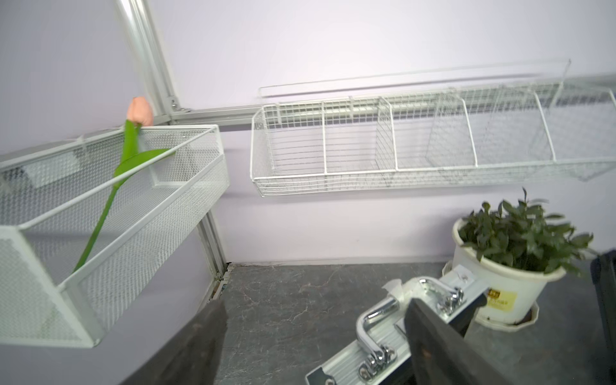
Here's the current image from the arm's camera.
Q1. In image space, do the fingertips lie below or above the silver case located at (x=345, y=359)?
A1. The fingertips appear above the silver case located at (x=345, y=359) in the camera image.

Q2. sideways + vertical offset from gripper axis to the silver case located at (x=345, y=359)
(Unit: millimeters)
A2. The sideways and vertical offset from the gripper's axis to the silver case located at (x=345, y=359) is 27 millimeters right and 103 millimeters down.

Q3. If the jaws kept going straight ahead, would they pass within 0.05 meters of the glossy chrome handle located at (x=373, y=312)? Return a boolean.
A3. False

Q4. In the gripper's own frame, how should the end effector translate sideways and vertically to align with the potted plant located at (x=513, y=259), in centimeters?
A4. Move the gripper 33.6 centimeters right and 17.0 centimeters down.

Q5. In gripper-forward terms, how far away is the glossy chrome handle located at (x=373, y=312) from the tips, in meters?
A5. Around 0.061 meters forward.

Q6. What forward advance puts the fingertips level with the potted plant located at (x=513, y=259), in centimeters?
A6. I'd say 20.7 centimeters.

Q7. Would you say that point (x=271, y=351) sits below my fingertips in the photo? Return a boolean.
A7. True.

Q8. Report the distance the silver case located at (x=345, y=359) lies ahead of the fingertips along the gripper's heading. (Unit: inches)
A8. 1.3 inches.

